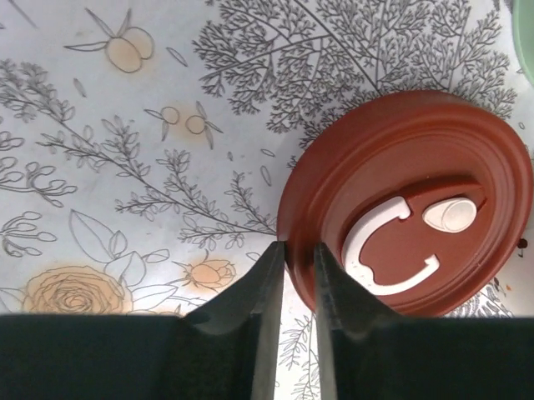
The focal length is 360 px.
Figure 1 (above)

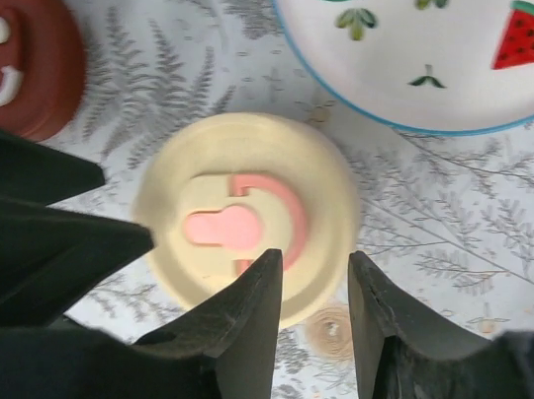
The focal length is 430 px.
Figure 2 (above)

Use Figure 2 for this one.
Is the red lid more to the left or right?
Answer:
left
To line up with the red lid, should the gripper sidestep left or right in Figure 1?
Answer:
right
